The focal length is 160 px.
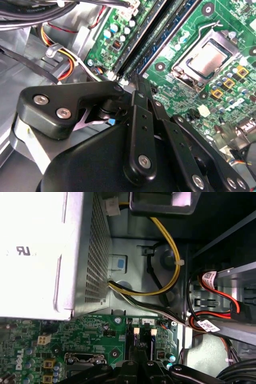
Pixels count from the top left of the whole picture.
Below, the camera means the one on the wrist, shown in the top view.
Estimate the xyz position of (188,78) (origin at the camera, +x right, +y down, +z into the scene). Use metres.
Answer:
(0.075, -0.020, 0.196)

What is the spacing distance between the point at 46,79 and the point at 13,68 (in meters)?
0.03

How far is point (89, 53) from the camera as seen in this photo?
18.9 cm

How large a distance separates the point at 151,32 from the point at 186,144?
4.90 inches

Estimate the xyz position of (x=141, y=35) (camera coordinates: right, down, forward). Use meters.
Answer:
(0.014, -0.057, 0.153)

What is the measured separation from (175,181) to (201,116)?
0.18 meters

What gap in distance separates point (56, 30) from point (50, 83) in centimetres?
8.8

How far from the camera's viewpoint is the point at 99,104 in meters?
0.11

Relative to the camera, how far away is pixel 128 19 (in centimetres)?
14.5

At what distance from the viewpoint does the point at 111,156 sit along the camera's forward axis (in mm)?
68

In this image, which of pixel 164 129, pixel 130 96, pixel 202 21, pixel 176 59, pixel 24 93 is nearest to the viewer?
pixel 24 93

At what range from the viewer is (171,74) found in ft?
0.64

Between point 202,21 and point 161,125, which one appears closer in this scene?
point 161,125

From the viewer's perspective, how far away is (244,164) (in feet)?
0.67

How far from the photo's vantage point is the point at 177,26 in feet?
0.53

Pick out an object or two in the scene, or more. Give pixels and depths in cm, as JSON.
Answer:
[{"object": "CPU socket", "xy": [208, 60], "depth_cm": 17.9}]

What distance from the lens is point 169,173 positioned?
7.5cm

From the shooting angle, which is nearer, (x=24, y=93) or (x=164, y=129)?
(x=24, y=93)
